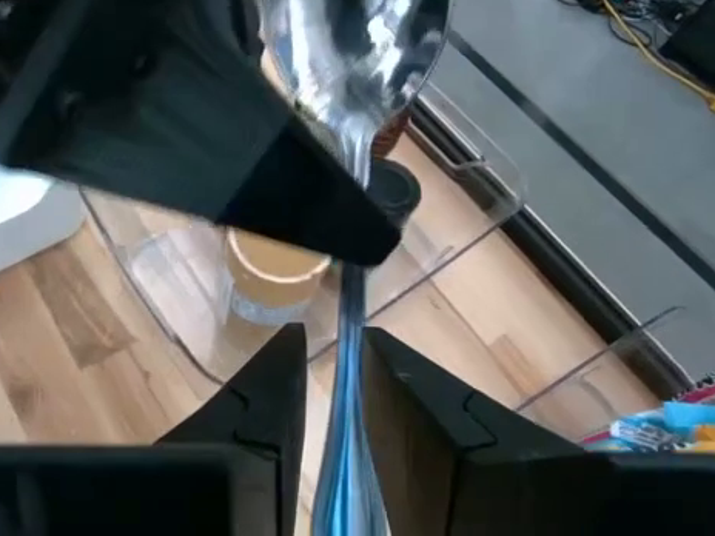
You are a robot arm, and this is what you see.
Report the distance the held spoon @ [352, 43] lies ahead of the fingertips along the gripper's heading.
roughly 1.1 inches
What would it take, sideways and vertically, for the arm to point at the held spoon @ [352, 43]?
right 0.2 inches / up 2.4 inches
